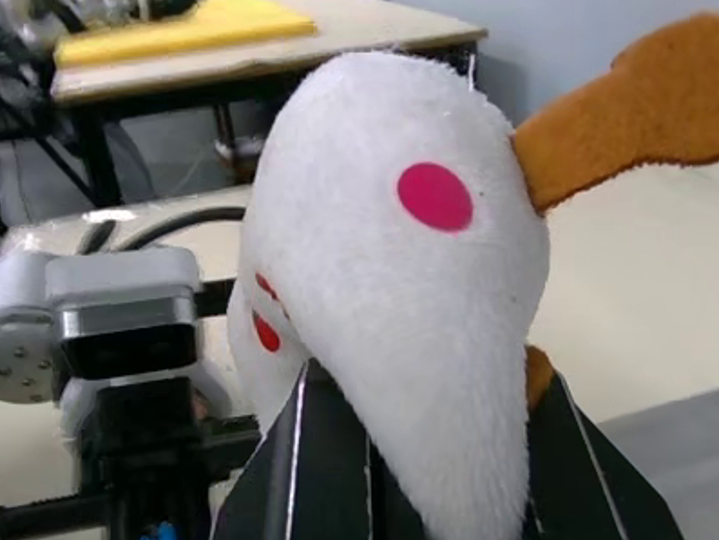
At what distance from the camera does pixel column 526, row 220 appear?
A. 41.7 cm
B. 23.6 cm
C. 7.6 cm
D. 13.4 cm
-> C
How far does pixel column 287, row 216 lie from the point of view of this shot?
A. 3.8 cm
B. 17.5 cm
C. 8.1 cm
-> C
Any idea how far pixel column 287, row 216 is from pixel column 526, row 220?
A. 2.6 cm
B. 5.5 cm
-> A
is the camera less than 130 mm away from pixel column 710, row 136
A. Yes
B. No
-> A
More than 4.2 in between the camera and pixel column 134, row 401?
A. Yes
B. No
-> A
